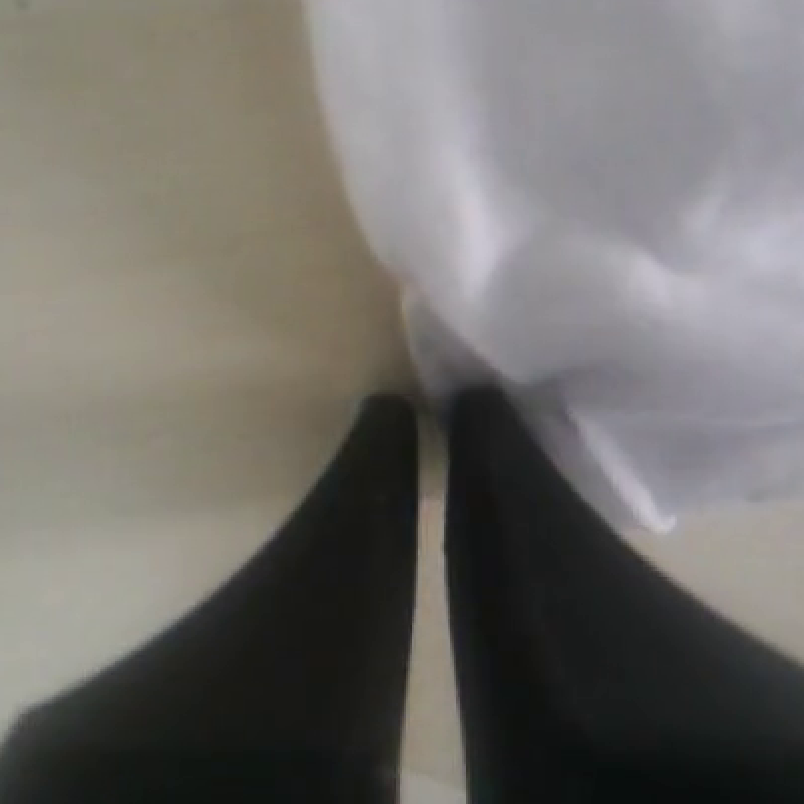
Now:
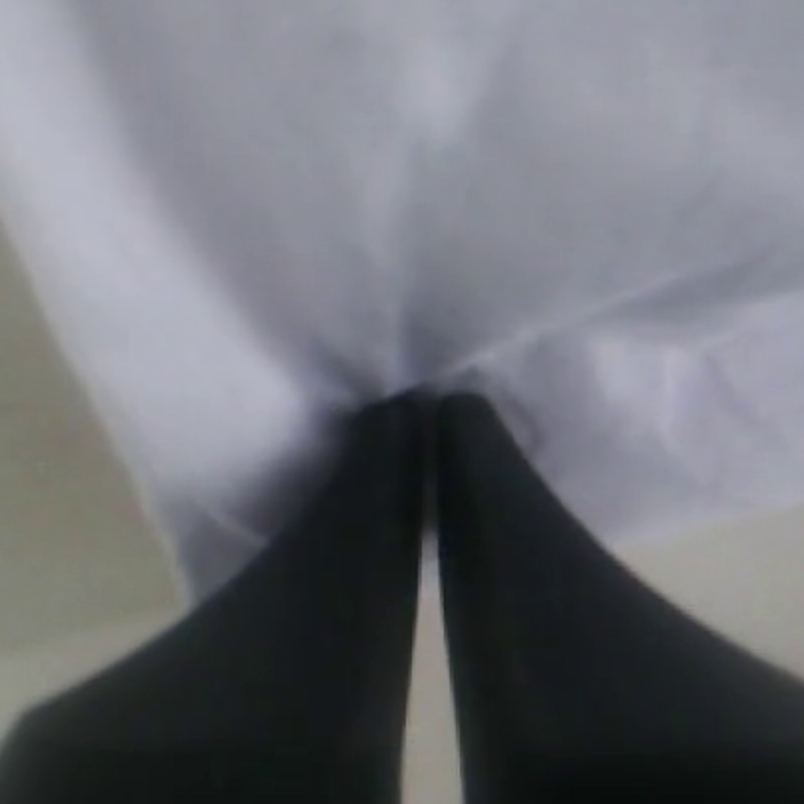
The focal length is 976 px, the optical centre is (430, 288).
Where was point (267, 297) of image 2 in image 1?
[548, 186]
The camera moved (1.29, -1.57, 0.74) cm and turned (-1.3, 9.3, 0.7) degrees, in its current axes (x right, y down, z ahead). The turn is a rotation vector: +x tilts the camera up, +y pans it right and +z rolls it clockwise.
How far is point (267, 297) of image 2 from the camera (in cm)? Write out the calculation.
Match in image 1: (548, 186)
Lens distortion: small
Without the rotation = (548, 186) rotated by (1.3, -9.3, -0.7) degrees = (388, 164)
Parallax in y = 164 - 297 = -133 px
Pixels from centre = 164 - 288 = -124 px
Depth = (focal length * move down - pixels from centre * move ahead) / parallax = (976 * (-1.57) - (-124) * 0.74) / (-133) = (-1532.32 - (-91.76)) / (-133) = -1440.56 / (-133) = 10.8 cm
